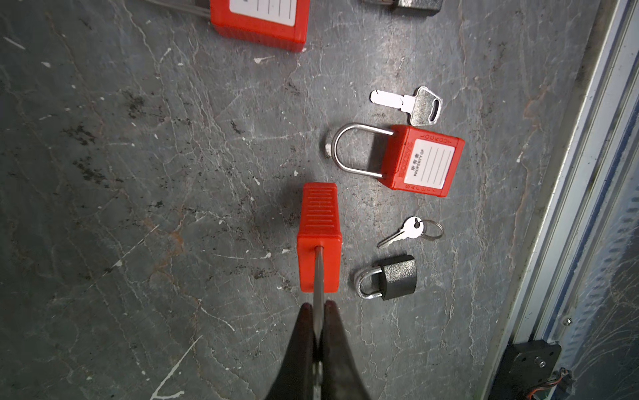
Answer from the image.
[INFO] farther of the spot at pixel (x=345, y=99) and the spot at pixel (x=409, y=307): spot at pixel (x=409, y=307)
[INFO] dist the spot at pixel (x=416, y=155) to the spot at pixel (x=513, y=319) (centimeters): 23.6
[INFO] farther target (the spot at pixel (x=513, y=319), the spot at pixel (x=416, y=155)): spot at pixel (x=513, y=319)
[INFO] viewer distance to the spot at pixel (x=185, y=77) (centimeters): 12.4
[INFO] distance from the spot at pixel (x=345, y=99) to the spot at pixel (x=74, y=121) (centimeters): 15.1
